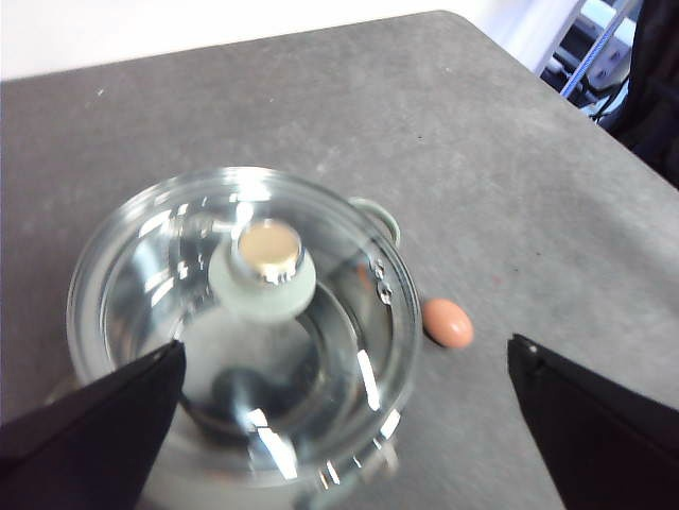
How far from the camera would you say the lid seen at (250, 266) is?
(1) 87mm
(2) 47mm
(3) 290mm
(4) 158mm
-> 3
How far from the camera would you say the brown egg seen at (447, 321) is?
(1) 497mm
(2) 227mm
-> 1
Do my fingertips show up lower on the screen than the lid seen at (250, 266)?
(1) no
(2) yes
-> 2
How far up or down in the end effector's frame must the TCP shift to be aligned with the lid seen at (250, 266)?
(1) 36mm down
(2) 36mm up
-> 1
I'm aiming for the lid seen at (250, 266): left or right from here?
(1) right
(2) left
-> 2
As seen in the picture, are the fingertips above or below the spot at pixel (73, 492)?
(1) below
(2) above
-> 2
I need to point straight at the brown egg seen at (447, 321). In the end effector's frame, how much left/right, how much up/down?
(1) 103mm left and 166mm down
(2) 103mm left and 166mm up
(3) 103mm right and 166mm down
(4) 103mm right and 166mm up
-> 3
